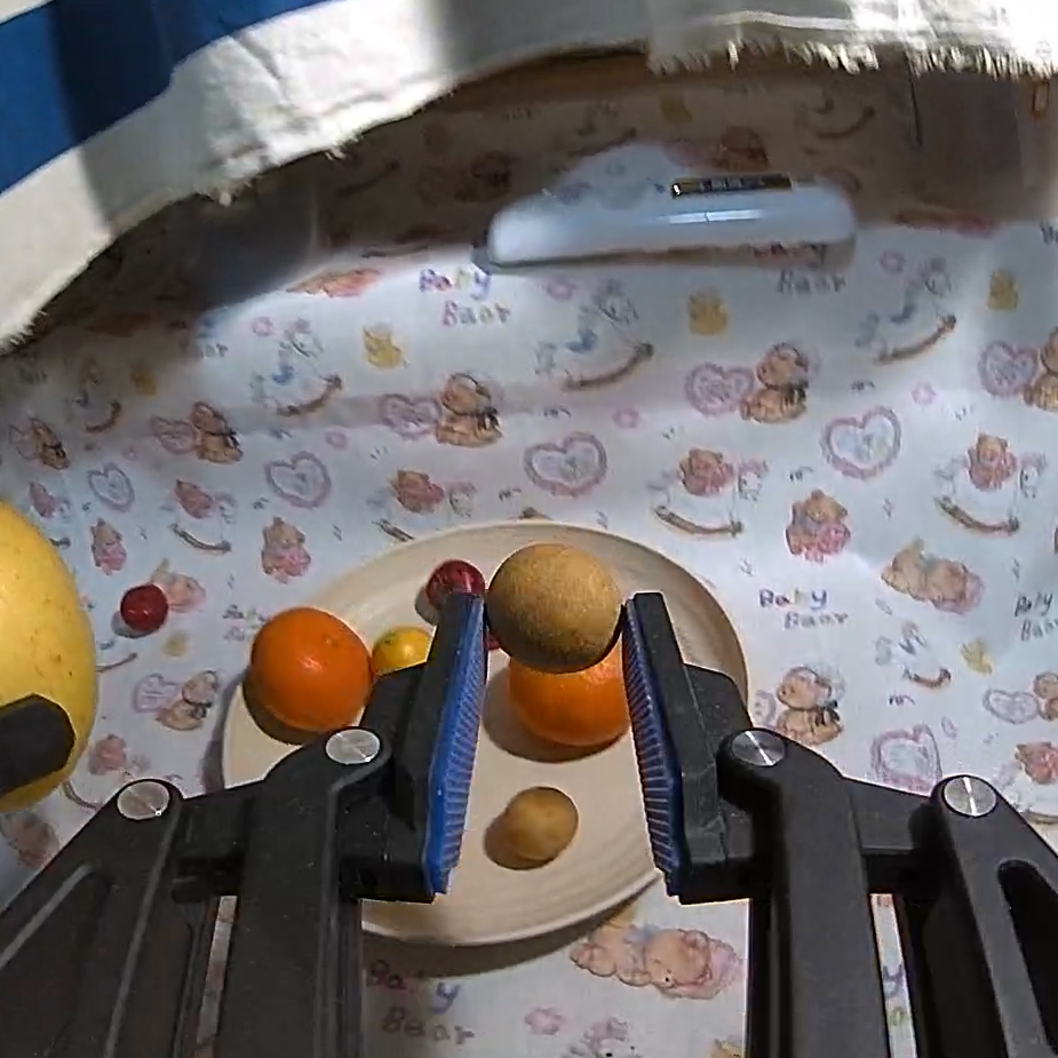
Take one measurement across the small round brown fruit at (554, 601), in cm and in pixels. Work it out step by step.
Actual span ≈ 2.2 cm
Endpoints: (536, 670), (569, 548)
Span in the image = √((569 - 536)² + (670 - 548)²) = 126 px
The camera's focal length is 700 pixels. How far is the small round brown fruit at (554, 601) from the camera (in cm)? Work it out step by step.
Depth = focal length × actual span / span in the image = 700 × 2.2 / 126 = 12.2 cm
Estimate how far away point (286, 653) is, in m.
0.235
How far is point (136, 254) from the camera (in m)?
0.386
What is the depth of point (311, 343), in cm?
28.5
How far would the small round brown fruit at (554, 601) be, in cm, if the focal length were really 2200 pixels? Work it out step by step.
Depth = focal length × actual span / span in the image = 2200 × 2.2 / 126 = 38.4 cm
